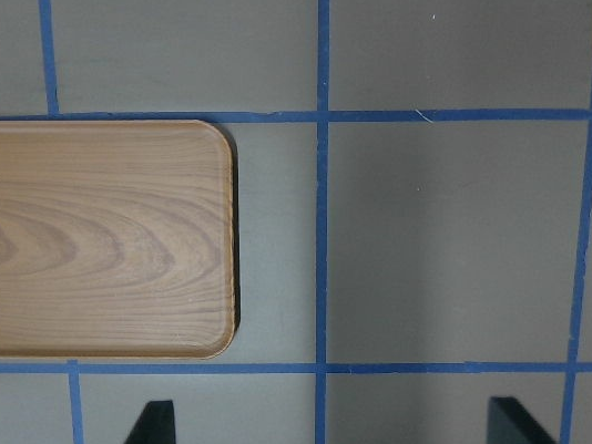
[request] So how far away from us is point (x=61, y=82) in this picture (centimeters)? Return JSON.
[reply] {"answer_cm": 45.6}
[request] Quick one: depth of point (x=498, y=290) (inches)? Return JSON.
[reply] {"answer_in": 19.1}
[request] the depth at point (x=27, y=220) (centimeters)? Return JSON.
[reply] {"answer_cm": 47.3}
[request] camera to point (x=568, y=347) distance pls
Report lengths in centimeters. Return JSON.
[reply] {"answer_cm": 49.4}
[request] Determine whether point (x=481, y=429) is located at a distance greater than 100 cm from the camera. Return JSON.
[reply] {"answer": false}
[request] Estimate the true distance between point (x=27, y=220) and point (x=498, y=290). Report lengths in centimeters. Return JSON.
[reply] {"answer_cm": 44.4}
